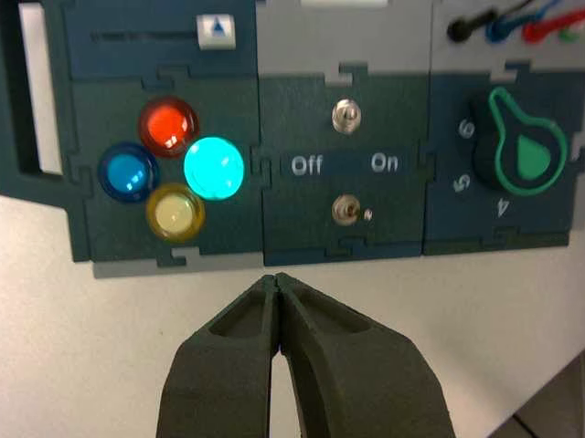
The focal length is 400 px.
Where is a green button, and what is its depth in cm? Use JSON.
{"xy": [215, 168], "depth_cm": 22.0}
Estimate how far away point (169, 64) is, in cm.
21.0
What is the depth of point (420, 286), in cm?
34.3
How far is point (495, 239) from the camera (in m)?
0.25
